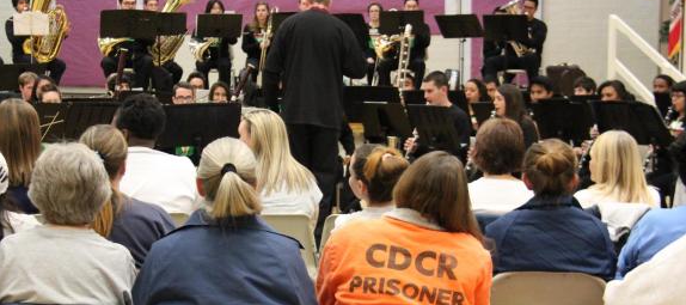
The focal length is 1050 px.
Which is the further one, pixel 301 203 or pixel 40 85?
pixel 40 85

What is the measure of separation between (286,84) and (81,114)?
140cm

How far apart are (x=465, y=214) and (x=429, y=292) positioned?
260mm

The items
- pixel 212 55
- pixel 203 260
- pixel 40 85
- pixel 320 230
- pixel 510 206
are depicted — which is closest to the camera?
pixel 203 260

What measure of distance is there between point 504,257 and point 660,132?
13.9ft

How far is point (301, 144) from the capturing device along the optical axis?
6.99m

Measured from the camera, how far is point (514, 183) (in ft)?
14.5

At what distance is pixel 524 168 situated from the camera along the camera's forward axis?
147 inches

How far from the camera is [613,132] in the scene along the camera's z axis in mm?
4529

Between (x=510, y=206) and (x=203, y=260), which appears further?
(x=510, y=206)

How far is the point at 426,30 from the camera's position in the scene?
1143 cm

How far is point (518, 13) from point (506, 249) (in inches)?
314

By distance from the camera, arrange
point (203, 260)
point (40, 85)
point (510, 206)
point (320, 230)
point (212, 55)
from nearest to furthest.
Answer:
point (203, 260), point (510, 206), point (320, 230), point (40, 85), point (212, 55)

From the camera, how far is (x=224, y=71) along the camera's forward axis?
37.7 ft

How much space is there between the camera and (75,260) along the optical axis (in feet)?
9.46

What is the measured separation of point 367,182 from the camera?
363 cm

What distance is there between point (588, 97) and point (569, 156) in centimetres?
534

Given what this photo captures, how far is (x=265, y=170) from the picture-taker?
16.5 feet

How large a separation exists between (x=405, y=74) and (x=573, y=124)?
3.27 metres

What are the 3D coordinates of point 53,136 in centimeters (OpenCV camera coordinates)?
(-199, -11, 716)

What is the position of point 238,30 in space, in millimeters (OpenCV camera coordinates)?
(-1019, -1188, 10211)

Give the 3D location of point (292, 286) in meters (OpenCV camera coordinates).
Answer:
(-0.14, 0.36, 2.83)

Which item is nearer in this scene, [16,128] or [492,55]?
[16,128]
